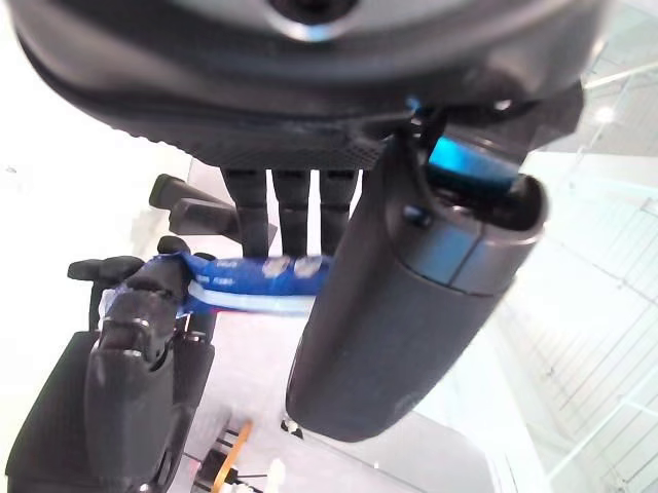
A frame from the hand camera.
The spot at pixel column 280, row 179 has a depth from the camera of 13.0 cm.
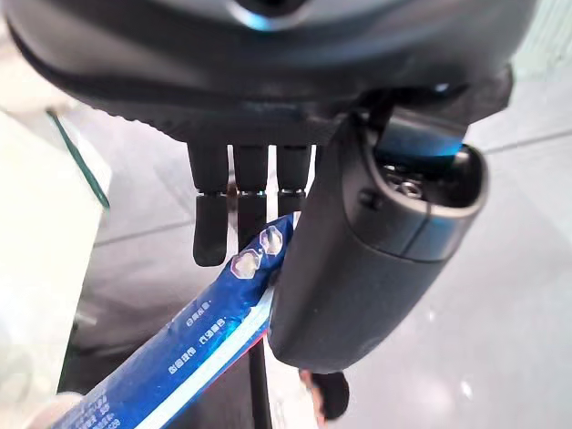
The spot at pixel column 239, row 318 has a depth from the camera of 9.2 cm.
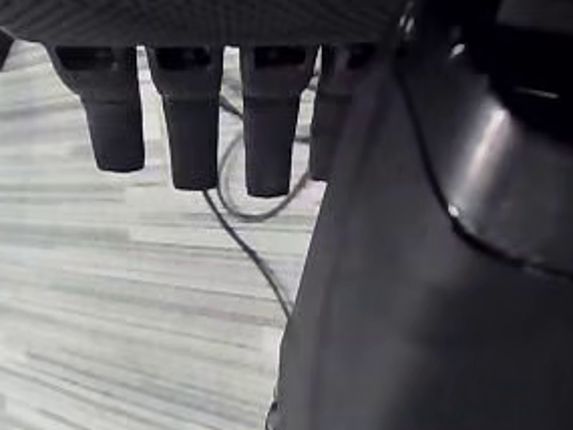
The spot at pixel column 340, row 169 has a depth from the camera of 7.5 cm.
